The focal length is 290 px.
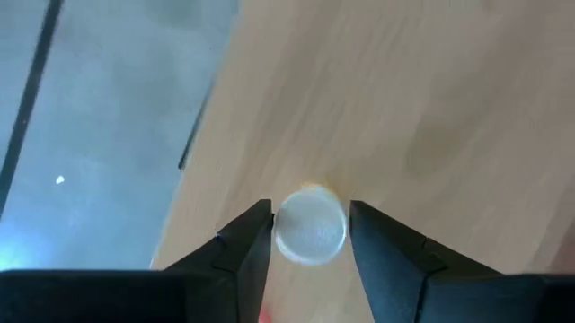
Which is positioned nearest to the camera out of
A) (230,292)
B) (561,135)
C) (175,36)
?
(230,292)

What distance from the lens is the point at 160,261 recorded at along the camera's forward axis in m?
0.180

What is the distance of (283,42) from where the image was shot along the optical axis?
0.161m

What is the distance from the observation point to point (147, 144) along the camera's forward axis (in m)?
1.220

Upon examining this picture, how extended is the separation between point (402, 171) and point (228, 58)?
11.6cm

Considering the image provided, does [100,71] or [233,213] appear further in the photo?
[100,71]

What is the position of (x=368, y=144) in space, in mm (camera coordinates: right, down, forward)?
(43, -11, 157)

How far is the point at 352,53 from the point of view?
6.11 inches

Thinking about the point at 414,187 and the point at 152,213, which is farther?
the point at 152,213

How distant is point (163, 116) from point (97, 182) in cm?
43.5

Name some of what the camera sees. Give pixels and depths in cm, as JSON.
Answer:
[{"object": "white-capped bottle", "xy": [309, 228], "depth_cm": 9.6}]

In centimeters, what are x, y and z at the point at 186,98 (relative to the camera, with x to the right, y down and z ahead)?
(-41.8, -26.7, 117.9)

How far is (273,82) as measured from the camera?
0.163 metres

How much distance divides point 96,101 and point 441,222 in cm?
146.6

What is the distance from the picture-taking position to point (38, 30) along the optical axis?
1.291 meters

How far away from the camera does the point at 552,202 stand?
144mm

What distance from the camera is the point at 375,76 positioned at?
154mm

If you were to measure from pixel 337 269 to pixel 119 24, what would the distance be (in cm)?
144.3
